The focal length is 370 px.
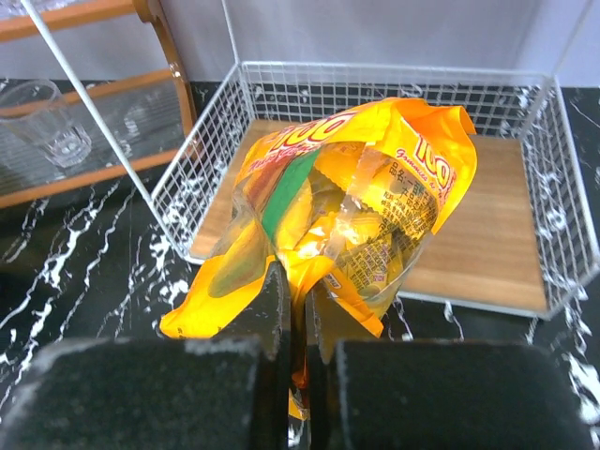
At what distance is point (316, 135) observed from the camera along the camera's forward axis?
5.99 inches

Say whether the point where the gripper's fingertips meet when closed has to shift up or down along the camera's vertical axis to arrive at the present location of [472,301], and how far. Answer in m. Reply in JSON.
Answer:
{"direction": "down", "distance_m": 0.036}

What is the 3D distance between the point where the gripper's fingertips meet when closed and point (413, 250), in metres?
0.047

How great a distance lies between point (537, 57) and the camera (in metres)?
0.417

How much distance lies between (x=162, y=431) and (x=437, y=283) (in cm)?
28.3

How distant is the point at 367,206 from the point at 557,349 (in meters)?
0.227

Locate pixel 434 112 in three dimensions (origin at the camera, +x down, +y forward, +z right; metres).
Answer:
(-0.048, 0.151, 0.054)

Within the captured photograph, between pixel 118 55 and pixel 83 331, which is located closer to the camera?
pixel 83 331

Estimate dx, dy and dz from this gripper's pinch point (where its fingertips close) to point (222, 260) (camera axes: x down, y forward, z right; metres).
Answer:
(-0.004, 0.035, -0.039)

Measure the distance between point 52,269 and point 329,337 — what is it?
1.175ft

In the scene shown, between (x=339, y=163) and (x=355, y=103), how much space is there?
338 millimetres

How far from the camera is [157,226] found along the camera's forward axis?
363mm

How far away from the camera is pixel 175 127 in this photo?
1.479 feet

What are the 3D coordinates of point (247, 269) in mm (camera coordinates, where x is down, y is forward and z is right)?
(18, 161, -24)

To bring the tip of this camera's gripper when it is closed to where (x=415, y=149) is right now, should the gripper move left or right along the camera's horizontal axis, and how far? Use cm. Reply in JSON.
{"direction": "right", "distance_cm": 4.4}

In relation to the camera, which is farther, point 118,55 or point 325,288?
point 118,55

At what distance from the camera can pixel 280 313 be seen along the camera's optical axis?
96 mm

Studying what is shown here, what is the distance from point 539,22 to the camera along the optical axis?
390 millimetres

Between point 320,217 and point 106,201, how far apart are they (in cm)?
34.0

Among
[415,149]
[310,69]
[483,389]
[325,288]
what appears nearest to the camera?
[483,389]

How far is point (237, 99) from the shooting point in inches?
15.62

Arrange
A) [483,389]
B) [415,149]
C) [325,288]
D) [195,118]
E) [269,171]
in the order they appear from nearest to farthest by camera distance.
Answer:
[483,389]
[325,288]
[415,149]
[269,171]
[195,118]

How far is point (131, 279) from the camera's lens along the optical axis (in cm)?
32.8

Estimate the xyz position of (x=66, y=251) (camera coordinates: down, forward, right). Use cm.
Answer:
(2.2, 35.4, -23.2)

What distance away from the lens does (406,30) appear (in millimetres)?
418

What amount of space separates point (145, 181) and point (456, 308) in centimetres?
33.6

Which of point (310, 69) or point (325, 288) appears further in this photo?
point (310, 69)
